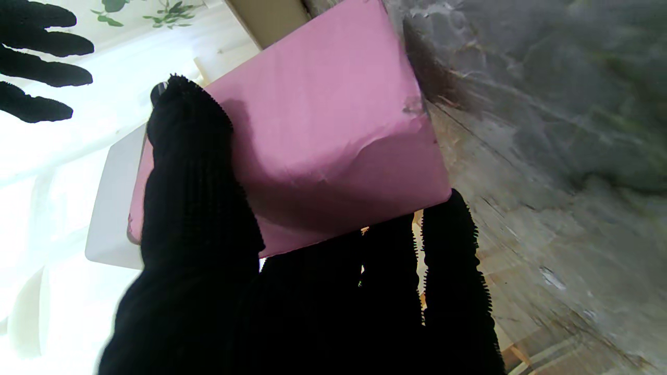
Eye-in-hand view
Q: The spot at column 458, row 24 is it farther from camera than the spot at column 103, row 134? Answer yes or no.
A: no
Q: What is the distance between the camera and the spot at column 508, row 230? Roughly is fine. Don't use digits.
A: five inches
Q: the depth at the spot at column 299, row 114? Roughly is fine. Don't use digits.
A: three inches
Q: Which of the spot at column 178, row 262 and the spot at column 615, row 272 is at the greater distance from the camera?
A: the spot at column 615, row 272
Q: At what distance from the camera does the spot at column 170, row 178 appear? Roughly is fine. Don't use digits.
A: three inches
